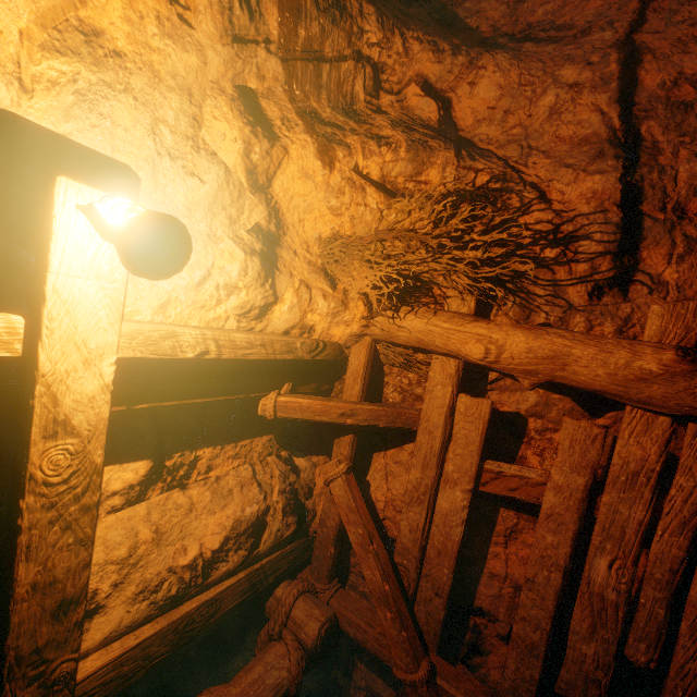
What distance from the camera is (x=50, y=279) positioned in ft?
4.34

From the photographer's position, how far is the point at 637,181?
2.47m

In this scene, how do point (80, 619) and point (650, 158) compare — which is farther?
point (650, 158)

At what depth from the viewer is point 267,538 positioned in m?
2.88

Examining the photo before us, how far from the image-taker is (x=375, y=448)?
352cm

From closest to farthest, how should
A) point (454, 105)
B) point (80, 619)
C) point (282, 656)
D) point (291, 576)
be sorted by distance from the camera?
point (80, 619) → point (282, 656) → point (454, 105) → point (291, 576)

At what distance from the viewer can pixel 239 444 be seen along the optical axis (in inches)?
114

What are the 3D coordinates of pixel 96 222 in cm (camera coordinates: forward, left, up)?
(116, 84, 42)

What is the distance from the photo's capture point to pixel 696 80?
2369 mm

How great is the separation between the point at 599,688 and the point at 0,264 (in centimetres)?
410

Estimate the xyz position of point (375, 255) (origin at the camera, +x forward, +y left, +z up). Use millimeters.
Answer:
(2523, -193, 674)

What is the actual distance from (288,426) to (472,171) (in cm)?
272

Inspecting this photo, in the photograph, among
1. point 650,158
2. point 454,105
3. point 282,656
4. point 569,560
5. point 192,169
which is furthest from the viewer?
point 454,105

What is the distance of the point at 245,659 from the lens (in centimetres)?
388

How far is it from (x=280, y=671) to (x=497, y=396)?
2767mm

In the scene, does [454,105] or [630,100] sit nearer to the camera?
[630,100]

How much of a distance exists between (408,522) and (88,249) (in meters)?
2.89

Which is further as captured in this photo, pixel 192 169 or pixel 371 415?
pixel 371 415

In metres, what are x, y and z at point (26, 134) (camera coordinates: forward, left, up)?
(1.55, 1.43, 0.95)

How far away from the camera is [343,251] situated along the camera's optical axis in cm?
305

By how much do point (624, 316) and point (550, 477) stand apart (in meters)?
1.29

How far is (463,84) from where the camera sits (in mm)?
2857

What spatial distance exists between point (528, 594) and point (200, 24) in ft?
13.9
